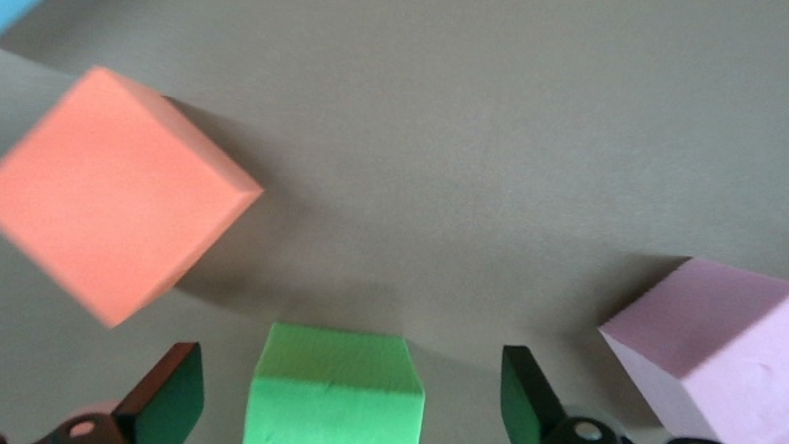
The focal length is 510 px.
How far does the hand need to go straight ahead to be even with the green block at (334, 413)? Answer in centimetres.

Roughly 0.5 centimetres.

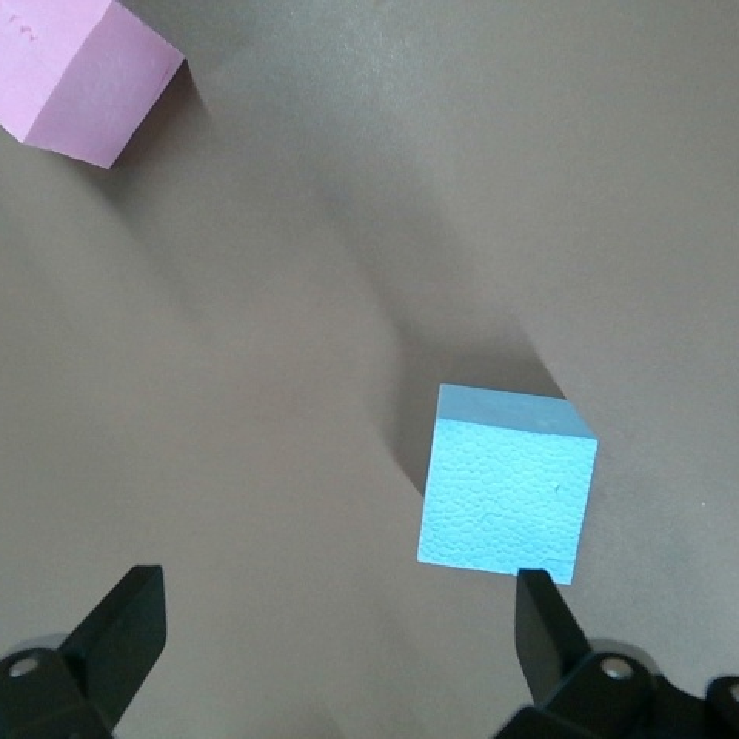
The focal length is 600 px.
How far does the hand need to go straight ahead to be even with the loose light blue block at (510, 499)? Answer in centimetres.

Roughly 6.1 centimetres.

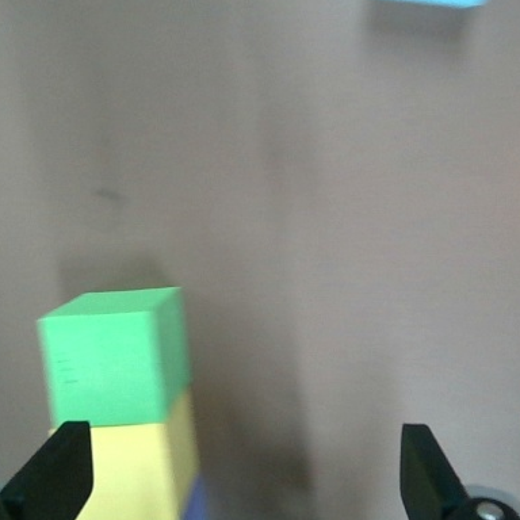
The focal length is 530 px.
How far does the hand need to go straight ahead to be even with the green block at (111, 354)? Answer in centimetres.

Roughly 11.0 centimetres.

